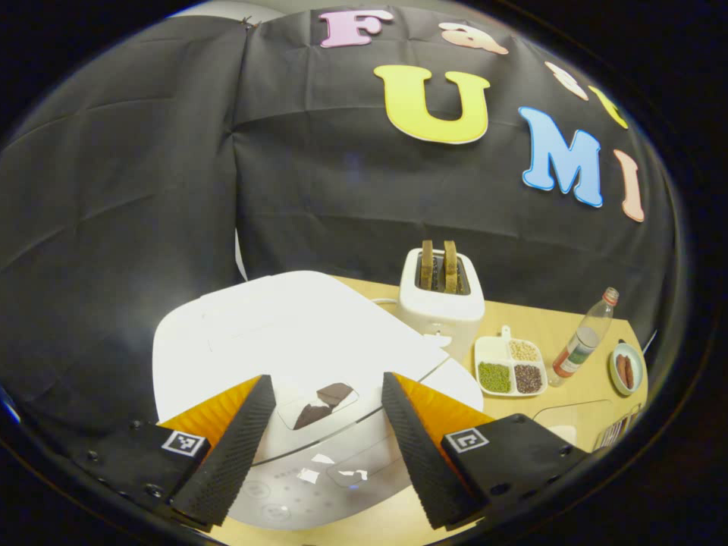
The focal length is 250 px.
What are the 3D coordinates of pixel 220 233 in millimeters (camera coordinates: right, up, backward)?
(-517, 166, -759)

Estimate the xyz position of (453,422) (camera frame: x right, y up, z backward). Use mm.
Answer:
(45, -77, -86)

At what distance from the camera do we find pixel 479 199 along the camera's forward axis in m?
0.619

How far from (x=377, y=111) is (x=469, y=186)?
357 mm

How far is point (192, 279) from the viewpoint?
681 millimetres

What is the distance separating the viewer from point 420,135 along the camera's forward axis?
561mm

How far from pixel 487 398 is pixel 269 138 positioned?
96.5 cm

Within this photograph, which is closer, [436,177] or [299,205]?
[436,177]

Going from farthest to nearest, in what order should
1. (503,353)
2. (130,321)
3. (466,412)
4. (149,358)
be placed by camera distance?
(149,358) > (130,321) > (503,353) > (466,412)

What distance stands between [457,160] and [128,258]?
0.999 metres

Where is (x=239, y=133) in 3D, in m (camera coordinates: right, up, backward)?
(-0.417, 0.576, -0.642)

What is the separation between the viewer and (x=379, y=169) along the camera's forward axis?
2.107ft

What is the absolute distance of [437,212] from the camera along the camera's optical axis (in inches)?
26.44

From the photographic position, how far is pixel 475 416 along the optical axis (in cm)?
8.8

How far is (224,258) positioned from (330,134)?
2.050ft

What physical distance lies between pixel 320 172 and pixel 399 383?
0.707 metres

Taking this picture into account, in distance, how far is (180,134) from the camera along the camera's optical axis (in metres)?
0.479

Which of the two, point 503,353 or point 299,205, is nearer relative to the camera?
point 503,353

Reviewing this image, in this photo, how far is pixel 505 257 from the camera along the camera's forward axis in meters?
0.677

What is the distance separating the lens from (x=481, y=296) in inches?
13.53

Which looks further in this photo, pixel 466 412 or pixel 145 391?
pixel 145 391

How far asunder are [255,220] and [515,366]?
0.928 m

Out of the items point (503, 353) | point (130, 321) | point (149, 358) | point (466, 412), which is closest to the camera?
point (466, 412)
